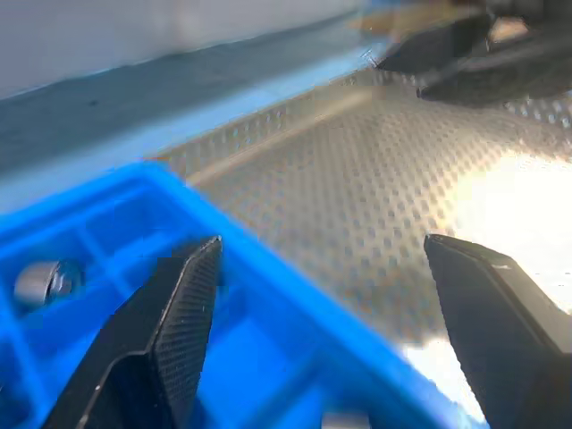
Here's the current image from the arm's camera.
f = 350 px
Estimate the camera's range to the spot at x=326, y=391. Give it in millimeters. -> Around 173 millimeters.
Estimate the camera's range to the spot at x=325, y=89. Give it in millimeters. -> Around 429 millimeters.
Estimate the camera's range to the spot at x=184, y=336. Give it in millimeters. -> Around 75 millimeters.
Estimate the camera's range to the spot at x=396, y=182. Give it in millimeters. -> Around 324 millimeters.
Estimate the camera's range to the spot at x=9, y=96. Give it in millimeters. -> Around 466 millimeters.
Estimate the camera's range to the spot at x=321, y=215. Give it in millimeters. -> Around 293 millimeters.
